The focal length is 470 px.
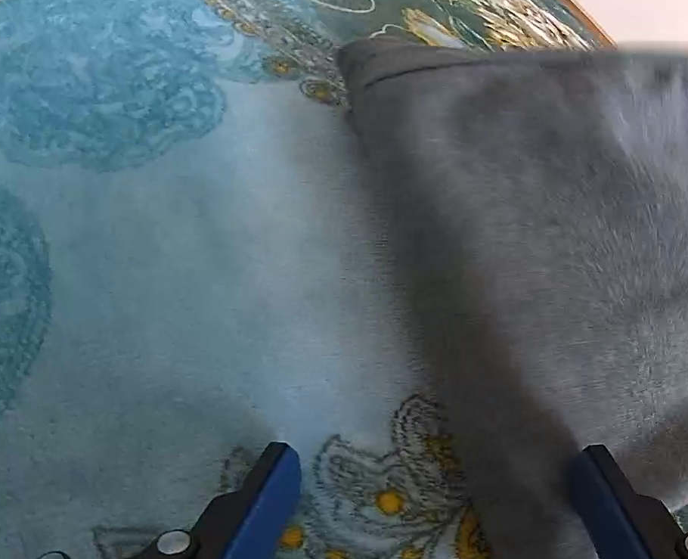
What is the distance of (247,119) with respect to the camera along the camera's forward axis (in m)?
0.193

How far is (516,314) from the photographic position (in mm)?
141

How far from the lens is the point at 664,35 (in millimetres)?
1528

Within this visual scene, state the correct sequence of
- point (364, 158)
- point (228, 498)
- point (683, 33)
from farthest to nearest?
point (683, 33) > point (364, 158) > point (228, 498)

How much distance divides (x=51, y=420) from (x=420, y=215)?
0.141m

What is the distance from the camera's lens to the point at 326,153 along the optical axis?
0.664 ft

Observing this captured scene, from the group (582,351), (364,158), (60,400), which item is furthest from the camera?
(364,158)

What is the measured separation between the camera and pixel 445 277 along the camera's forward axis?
0.516 feet

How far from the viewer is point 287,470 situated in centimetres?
10.5

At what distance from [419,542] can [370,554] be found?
18mm

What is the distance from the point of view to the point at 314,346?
0.501ft

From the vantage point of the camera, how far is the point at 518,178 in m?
0.167

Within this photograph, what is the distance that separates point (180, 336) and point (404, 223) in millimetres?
93

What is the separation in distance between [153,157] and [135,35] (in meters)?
0.089

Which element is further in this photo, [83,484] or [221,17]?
[221,17]

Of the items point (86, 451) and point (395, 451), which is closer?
point (86, 451)

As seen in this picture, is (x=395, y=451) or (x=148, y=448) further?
(x=395, y=451)

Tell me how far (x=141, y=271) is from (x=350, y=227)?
0.084 metres

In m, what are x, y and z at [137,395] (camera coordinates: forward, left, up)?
(0.118, 0.059, -0.030)

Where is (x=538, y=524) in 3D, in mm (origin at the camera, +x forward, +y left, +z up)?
(113, -55, -72)

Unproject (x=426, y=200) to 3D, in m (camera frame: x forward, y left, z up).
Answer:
(0.170, -0.030, 0.030)

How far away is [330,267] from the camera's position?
172 mm

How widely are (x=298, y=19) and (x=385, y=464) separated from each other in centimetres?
25.8
